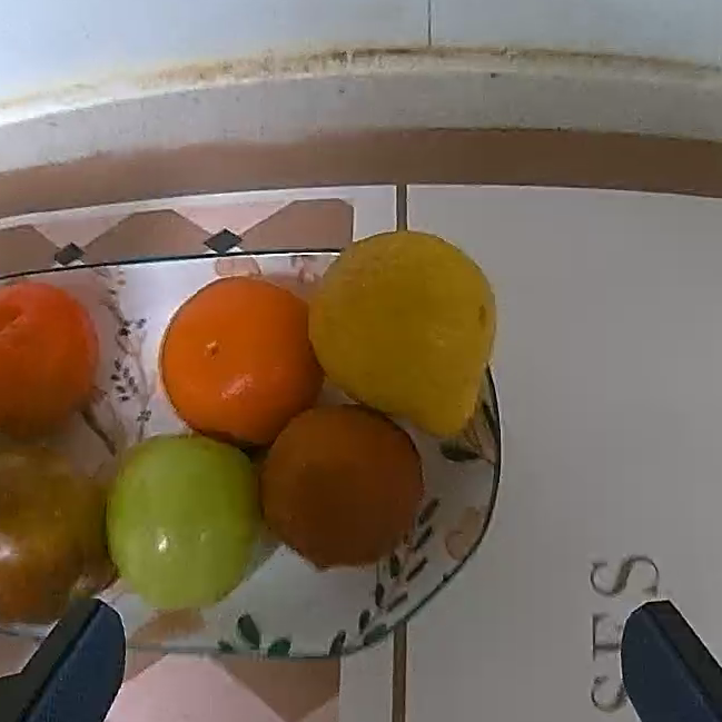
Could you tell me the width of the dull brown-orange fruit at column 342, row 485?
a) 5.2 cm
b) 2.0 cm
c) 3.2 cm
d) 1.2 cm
a) 5.2 cm
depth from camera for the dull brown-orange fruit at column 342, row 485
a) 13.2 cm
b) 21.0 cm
b) 21.0 cm
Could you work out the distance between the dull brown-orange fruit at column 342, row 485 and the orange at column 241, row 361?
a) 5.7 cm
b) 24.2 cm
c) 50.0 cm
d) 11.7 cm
a) 5.7 cm
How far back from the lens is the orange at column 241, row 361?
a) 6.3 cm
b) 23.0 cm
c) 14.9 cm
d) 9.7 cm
b) 23.0 cm
